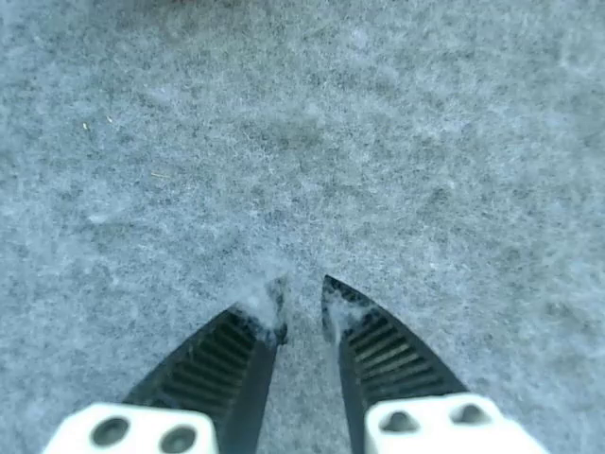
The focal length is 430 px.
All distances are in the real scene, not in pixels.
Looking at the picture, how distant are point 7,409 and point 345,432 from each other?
10.8cm

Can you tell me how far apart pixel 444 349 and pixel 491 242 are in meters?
0.036

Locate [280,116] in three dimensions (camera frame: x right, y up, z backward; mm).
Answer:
(-7, 35, -138)

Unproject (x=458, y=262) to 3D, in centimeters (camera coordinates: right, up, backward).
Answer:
(4.8, -1.1, -13.2)

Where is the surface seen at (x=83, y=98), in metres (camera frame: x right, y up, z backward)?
(-0.073, 0.042, -0.143)

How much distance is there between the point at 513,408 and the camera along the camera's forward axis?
12.7 centimetres

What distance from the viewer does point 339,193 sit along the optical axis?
13.5 cm

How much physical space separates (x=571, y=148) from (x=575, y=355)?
0.062 meters

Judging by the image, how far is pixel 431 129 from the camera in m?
0.135

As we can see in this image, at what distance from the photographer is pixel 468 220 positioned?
132 millimetres

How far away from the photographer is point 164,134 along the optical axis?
14.0 cm

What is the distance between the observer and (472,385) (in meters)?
0.128

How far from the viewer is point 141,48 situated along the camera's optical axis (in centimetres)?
14.3

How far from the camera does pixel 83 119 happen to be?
142 millimetres

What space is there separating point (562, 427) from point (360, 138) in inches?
4.17

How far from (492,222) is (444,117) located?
36 millimetres

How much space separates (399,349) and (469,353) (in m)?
0.042

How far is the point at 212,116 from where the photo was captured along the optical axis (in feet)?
0.458
